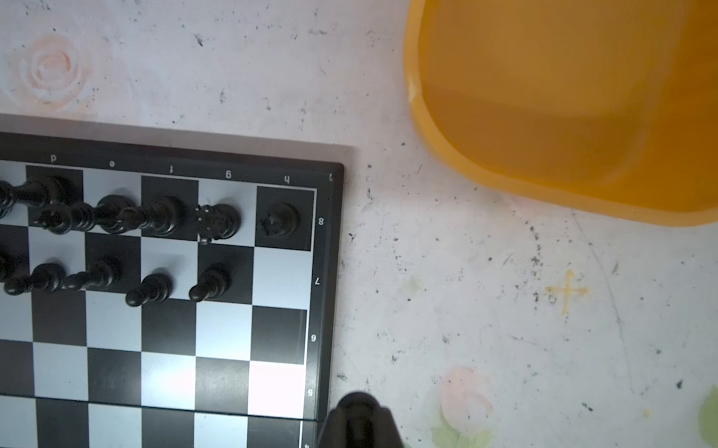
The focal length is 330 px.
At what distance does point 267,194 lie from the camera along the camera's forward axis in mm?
180

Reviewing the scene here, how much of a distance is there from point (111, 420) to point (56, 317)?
0.07 meters

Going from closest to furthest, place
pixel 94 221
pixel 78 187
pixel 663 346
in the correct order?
1. pixel 94 221
2. pixel 78 187
3. pixel 663 346

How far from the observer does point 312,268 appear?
0.603 ft

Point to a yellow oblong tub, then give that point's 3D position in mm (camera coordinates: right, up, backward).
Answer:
(609, 82), at (141, 74, -188)

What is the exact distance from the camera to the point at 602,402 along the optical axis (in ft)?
0.68

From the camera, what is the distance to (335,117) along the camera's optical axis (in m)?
0.19

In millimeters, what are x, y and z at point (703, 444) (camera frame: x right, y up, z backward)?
(227, -136, -208)

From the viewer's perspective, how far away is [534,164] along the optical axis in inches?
7.56

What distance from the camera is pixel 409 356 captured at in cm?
20.4

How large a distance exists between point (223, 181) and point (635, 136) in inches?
9.20

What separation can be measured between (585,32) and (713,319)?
0.600 ft

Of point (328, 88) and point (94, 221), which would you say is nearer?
point (94, 221)

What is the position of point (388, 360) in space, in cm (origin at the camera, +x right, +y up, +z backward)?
(1.9, -8.2, -20.5)

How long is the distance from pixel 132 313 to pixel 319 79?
166 mm

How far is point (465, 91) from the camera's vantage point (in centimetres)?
18.8

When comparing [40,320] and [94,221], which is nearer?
[94,221]

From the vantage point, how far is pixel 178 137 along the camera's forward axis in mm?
195
